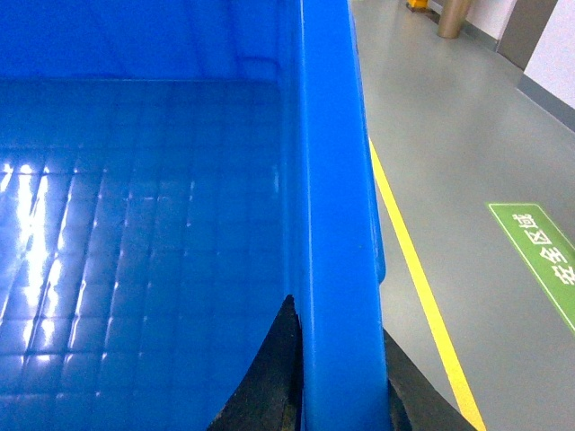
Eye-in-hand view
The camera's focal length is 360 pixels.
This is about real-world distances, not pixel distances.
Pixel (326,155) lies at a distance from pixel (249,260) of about 16cm.
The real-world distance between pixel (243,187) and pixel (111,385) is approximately 15cm.
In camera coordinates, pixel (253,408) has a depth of 6cm.
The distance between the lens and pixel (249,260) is 24cm.
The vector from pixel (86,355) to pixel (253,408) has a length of 20cm.
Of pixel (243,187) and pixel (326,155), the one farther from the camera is pixel (243,187).
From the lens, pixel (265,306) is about 23cm away.
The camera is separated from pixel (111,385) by 21cm.
